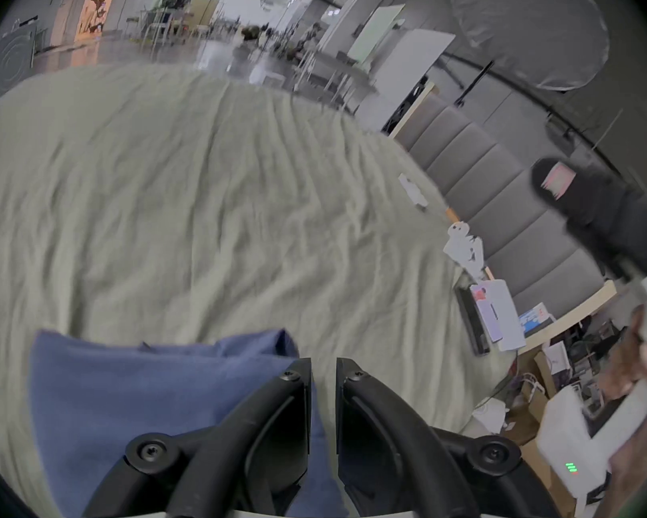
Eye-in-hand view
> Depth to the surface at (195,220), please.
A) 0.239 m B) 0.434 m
A
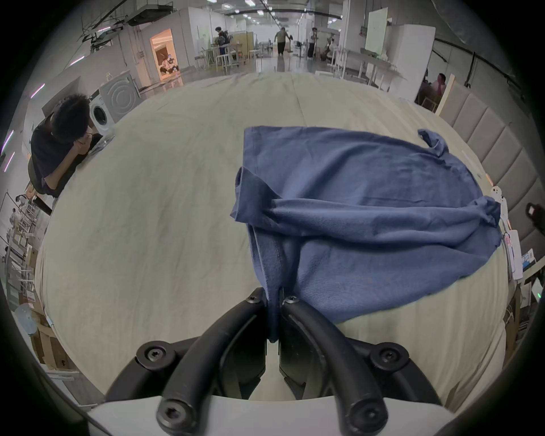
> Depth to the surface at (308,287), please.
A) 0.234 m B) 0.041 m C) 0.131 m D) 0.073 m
C
